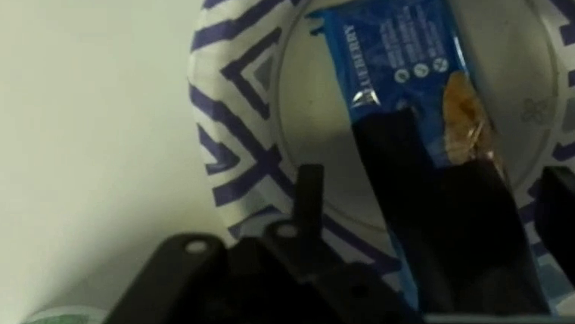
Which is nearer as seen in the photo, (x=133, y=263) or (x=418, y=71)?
(x=418, y=71)

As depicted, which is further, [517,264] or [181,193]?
[181,193]

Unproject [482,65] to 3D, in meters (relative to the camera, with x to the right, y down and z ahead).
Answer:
(0.067, -0.033, 0.186)

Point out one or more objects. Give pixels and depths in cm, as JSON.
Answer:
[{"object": "bar", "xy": [396, 52], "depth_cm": 16.6}]

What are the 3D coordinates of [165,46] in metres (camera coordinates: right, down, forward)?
(-0.041, -0.040, 0.191)

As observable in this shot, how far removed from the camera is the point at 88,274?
208 mm

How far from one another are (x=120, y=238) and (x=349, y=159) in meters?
0.087

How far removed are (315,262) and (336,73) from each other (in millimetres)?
84

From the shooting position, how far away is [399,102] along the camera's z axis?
16.6cm

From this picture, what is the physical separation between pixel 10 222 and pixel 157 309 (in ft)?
0.428

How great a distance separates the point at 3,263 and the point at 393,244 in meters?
0.139

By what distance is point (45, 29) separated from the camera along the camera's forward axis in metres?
0.191

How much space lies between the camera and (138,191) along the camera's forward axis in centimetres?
20.2

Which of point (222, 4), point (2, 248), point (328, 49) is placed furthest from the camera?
point (2, 248)

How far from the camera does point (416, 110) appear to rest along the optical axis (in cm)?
16.4

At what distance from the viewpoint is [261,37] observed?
0.165 meters

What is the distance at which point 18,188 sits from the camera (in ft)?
0.662

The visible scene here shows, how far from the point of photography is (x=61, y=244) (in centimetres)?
20.6
